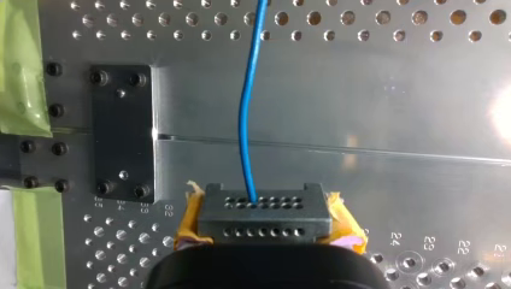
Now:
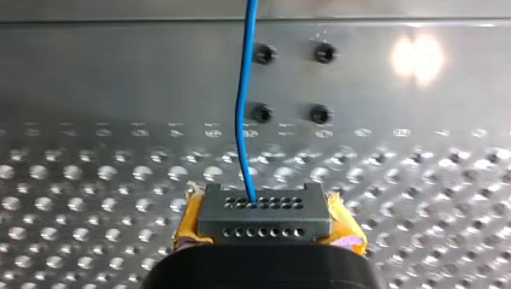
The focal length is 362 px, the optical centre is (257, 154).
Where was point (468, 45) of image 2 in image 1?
out of view
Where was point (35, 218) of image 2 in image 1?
out of view
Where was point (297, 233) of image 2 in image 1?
moved
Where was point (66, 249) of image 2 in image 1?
out of view
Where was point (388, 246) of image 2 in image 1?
out of view
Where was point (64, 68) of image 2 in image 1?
out of view
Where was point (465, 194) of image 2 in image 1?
out of view
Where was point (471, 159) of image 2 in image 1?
out of view
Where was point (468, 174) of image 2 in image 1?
out of view
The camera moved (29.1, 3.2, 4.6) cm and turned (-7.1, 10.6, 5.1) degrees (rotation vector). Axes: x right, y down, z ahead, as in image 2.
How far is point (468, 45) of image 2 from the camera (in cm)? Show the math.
Match in image 1: out of view, so can't triangulate
Depth by eye ~ 17.6 cm
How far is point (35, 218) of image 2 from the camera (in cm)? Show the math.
Match in image 1: out of view, so can't triangulate
Depth by eye ~ 21.7 cm
